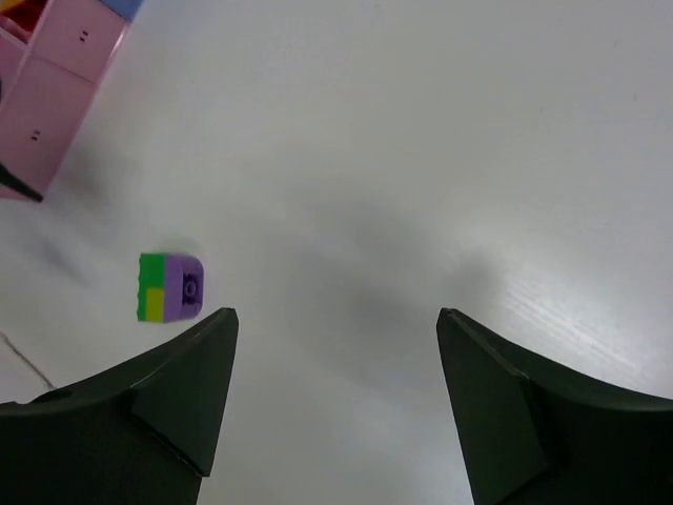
Input: Not the length, the width: how wide is the block seen at x=171, y=278? Roughly is fine. Say it as you would aloud.
Output: Fifty-six millimetres.
